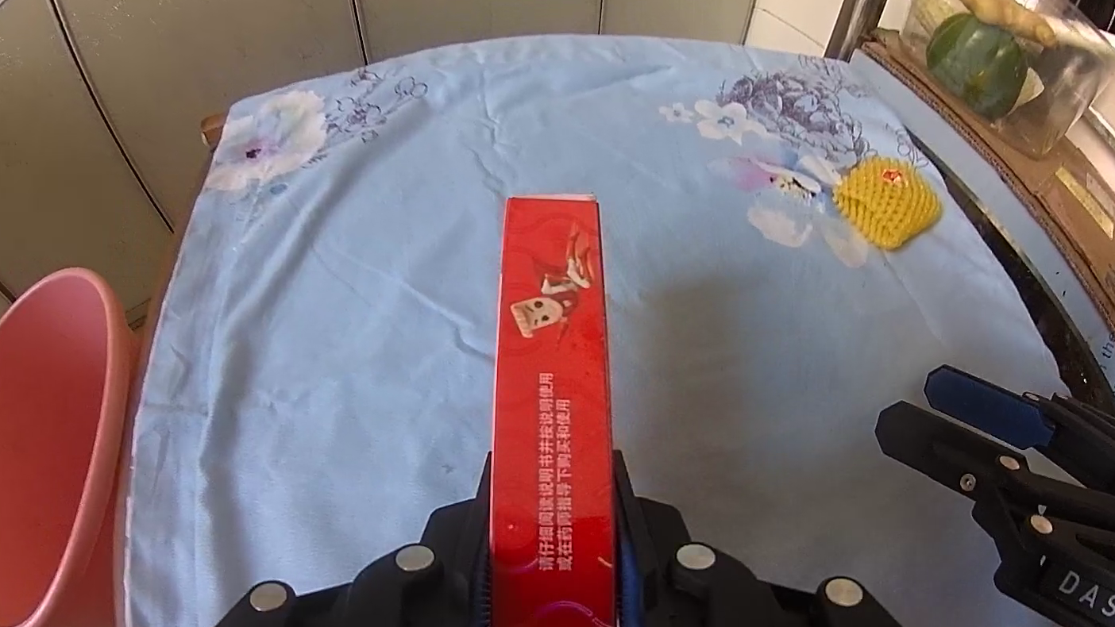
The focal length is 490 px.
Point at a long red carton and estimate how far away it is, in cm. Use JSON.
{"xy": [553, 577], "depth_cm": 8.6}
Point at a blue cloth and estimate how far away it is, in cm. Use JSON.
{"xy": [319, 383], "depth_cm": 17.4}
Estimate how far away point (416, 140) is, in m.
0.245
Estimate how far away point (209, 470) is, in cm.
14.7
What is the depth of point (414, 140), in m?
0.245
